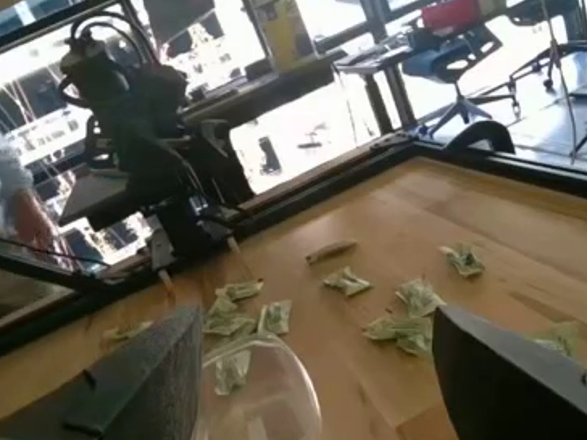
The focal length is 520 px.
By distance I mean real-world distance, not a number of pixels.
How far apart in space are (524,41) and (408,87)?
0.78 metres

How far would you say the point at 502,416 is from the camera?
80mm

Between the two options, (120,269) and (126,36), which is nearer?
(126,36)

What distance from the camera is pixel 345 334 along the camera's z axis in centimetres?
44.1

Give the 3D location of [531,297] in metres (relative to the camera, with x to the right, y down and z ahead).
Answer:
(0.177, 0.058, 0.394)

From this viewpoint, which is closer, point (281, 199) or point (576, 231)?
point (576, 231)

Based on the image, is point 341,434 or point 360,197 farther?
point 360,197

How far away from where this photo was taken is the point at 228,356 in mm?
455

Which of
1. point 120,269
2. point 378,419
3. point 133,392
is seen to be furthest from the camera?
point 120,269

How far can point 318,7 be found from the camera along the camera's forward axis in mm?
3390

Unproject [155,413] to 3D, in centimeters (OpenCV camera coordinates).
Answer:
(-2.0, 2.8, 7.4)

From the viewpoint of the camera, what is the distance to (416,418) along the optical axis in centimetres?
32.8

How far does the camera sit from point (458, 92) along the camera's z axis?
339.8cm

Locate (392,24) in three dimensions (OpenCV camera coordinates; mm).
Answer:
(639, -1260, 3442)

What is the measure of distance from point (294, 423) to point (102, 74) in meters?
0.44

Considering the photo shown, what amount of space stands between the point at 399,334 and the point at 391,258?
0.14 metres

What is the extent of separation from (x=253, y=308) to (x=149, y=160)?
200mm

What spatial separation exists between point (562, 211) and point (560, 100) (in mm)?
3453

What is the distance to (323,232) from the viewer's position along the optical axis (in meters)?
0.67

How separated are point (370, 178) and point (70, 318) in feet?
1.57

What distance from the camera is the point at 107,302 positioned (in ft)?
2.40

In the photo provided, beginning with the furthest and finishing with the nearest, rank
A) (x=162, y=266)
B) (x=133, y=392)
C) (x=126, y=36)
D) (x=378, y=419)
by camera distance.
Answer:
1. (x=162, y=266)
2. (x=126, y=36)
3. (x=378, y=419)
4. (x=133, y=392)

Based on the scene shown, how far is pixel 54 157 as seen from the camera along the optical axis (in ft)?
10.85
